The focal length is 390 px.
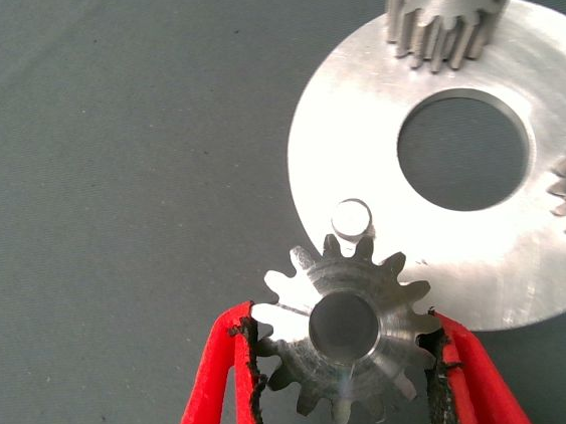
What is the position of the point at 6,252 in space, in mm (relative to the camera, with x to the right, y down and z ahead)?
(-125, 19, 181)

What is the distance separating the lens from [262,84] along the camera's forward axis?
0.174m

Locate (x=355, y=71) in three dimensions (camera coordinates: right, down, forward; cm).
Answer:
(3.0, -5.7, 16.1)

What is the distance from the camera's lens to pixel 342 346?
7.9cm

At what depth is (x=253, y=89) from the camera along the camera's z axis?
6.85 inches

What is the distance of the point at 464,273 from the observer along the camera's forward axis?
13.6 cm

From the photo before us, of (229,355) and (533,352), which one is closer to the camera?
(229,355)

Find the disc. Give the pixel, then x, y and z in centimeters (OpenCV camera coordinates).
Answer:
[515, 242], at (8.3, 1.1, 13.5)

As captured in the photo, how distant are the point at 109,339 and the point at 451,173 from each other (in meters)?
0.154

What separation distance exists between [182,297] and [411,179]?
0.104m

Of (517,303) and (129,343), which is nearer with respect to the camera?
(517,303)

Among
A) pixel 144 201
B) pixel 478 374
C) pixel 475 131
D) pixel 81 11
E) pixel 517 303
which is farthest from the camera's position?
pixel 81 11

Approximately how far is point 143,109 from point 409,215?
0.416 ft

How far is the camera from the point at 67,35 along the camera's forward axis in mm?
199

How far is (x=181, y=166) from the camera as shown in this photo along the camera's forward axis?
17.3cm

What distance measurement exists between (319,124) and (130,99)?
90 mm

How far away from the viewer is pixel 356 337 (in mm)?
79

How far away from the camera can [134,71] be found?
7.37 inches
